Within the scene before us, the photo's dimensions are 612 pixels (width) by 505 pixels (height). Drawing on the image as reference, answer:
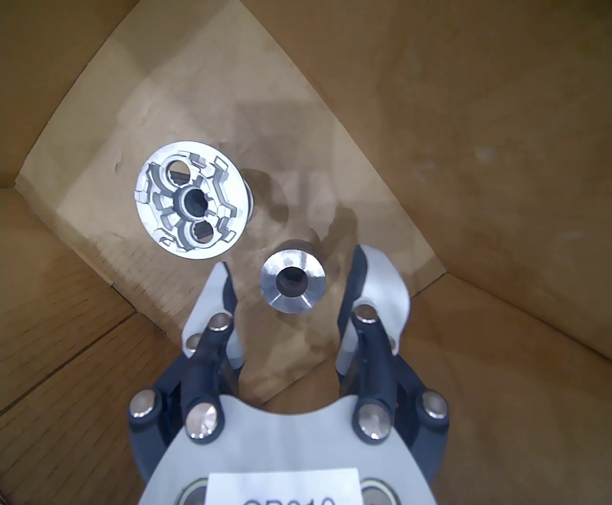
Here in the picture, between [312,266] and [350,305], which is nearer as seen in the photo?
[350,305]

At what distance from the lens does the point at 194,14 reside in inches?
5.51

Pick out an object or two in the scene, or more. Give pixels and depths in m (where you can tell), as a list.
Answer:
- round slotted metal disc [193,207]: 0.125 m
- bore [293,280]

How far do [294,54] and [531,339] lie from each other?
0.204 meters

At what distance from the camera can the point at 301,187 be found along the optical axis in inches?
6.73

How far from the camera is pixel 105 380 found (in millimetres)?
142

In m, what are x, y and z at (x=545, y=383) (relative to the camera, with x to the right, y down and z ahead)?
(0.101, 0.056, 0.088)

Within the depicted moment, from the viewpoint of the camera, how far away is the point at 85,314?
159mm

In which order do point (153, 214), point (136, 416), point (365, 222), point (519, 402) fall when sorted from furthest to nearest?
point (365, 222) > point (153, 214) > point (519, 402) > point (136, 416)

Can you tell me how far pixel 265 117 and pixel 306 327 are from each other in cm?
16.7

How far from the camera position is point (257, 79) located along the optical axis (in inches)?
5.97

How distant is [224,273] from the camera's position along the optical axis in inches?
4.23

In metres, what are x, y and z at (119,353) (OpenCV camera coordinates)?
(-0.132, 0.075, 0.161)

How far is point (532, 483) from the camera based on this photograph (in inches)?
2.66

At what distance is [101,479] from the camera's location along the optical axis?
0.351ft

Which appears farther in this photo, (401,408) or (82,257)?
(82,257)

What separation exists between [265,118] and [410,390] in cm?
17.2

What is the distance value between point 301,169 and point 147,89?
0.121 meters
